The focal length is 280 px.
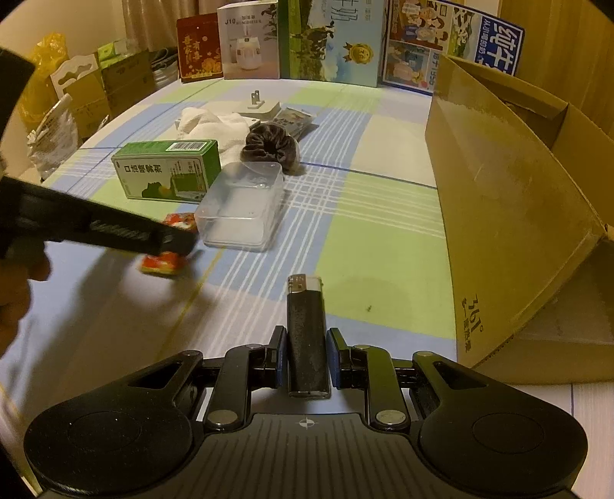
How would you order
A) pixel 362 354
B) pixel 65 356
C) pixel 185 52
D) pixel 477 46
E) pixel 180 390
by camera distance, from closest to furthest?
pixel 180 390 → pixel 362 354 → pixel 65 356 → pixel 477 46 → pixel 185 52

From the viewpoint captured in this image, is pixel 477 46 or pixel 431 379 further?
pixel 477 46

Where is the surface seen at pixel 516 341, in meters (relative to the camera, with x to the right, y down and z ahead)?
(0.096, 0.034, 0.103)

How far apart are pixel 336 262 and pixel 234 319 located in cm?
8.4

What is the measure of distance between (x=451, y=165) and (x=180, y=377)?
0.25 m

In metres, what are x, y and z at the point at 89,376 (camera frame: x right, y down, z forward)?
(-0.148, 0.076, 0.146)

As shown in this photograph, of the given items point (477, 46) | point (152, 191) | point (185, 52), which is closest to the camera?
point (152, 191)

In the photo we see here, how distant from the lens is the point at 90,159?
34.3 cm

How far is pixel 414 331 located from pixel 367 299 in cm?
3.8

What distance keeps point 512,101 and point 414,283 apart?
11.96 inches

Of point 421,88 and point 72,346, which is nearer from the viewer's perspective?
point 72,346

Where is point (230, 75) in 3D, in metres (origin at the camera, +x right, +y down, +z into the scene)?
(-0.165, -0.419, 0.519)

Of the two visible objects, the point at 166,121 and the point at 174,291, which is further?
the point at 166,121

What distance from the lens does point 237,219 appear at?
0.21 meters

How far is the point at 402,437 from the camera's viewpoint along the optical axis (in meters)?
0.05

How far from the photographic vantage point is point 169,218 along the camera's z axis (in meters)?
0.23

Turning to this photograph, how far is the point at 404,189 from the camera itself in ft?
0.89

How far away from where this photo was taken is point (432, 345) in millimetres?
167

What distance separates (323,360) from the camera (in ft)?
0.39

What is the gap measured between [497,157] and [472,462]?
154 mm

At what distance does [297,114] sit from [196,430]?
0.36 m

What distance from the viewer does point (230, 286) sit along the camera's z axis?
0.645 feet

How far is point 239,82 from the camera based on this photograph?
0.51m
